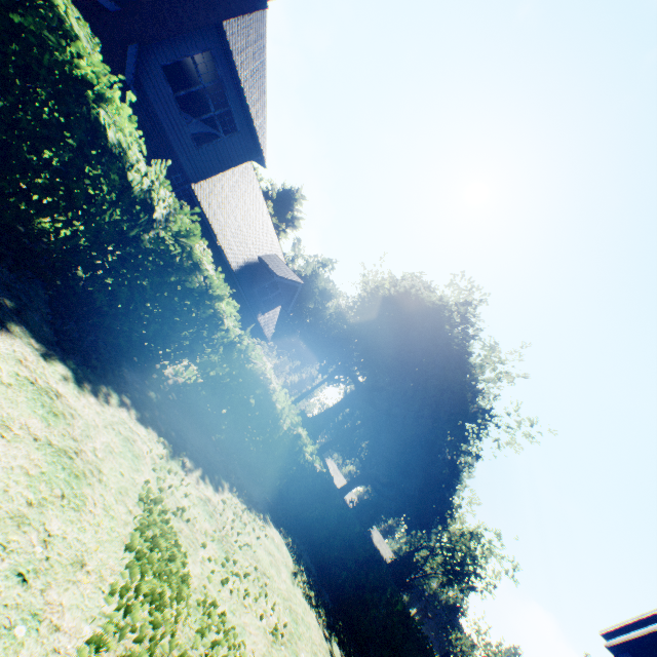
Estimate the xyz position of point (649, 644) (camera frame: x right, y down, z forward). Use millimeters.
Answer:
(3733, 3673, 3822)

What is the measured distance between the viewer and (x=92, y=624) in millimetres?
2523

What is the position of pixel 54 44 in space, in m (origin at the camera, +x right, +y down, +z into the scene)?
(-3.52, -3.65, 4.22)

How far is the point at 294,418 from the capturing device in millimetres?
11227

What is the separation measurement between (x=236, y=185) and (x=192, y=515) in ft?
54.6

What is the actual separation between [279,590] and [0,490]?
680cm

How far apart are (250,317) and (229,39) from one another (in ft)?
41.9

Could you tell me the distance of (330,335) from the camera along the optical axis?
49469 mm

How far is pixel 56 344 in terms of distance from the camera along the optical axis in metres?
4.27

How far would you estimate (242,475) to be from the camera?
10266 mm

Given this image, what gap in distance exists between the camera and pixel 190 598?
4234 millimetres

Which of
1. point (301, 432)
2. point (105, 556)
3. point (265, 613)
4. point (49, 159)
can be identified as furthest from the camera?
point (301, 432)

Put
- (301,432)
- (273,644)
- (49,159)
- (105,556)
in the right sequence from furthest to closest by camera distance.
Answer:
(301,432)
(273,644)
(49,159)
(105,556)

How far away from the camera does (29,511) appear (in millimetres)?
2619

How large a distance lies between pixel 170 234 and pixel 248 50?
1233cm

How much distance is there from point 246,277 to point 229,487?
12780 millimetres

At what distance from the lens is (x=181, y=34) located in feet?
36.0

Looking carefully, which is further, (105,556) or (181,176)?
(181,176)

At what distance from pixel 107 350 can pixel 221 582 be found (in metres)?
4.32

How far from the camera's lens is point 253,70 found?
13961 mm

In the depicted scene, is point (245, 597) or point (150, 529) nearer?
point (150, 529)

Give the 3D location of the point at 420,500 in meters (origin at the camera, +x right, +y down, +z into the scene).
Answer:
(14.14, 26.47, 50.56)

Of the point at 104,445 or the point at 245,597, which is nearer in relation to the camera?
the point at 104,445
